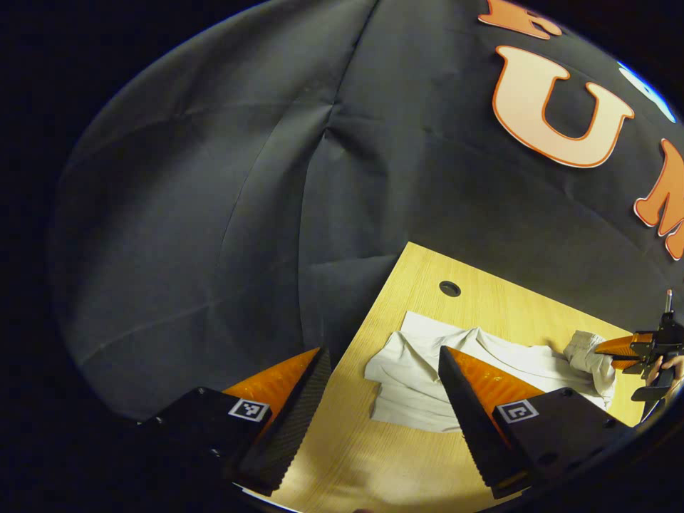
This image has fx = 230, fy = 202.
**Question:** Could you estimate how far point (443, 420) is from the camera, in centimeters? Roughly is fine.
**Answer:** 20

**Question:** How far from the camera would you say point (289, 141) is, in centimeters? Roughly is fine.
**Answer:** 42

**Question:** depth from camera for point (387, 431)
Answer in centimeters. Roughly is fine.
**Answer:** 20

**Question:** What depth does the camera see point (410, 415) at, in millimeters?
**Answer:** 214

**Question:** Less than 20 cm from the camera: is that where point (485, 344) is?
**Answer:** No.

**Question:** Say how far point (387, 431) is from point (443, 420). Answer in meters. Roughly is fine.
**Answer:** 0.08

